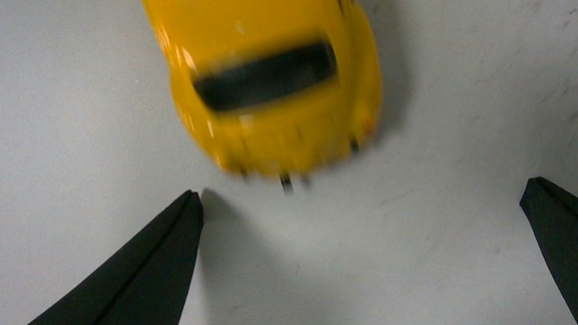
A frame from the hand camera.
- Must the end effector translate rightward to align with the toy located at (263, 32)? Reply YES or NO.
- NO
